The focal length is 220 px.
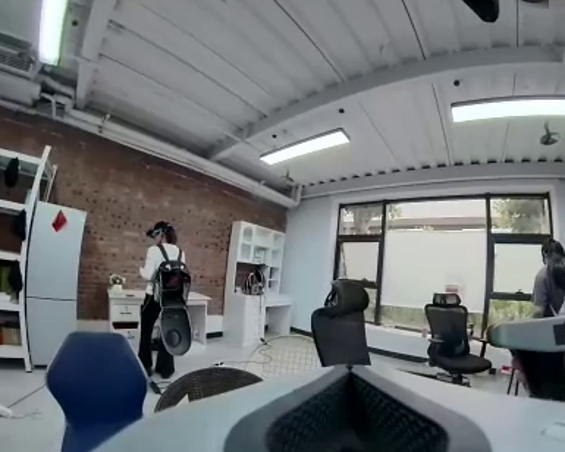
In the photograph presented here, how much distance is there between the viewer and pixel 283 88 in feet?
6.822

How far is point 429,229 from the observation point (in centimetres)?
285.3

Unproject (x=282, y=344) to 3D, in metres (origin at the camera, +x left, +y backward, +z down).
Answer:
(0.072, -3.208, 1.844)

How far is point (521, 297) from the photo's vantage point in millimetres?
1662

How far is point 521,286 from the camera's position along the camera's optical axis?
5.577ft

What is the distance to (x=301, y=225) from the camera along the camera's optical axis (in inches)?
171.36

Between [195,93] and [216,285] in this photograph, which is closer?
[195,93]

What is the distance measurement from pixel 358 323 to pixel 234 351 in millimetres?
2375

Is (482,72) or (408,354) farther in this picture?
(408,354)

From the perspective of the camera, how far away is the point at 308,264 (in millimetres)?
4005

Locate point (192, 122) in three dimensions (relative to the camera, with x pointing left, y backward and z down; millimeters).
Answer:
(1188, -2808, -1328)

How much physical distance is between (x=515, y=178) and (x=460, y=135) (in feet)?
3.756

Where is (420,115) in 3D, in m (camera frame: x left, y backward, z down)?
(-1.344, -1.891, -1.214)

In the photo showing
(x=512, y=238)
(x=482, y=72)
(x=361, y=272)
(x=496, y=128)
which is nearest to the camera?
(x=482, y=72)

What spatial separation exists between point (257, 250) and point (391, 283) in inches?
90.95

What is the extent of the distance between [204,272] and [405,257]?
3.135 meters

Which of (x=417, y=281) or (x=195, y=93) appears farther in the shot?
(x=417, y=281)

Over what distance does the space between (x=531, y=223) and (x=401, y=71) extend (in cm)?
269.7

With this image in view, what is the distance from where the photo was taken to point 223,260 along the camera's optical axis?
11.965 feet

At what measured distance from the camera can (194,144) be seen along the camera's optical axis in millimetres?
3323

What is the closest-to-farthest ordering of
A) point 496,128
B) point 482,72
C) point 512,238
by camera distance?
1. point 482,72
2. point 496,128
3. point 512,238

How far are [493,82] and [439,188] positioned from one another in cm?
180.6

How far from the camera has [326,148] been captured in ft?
9.824
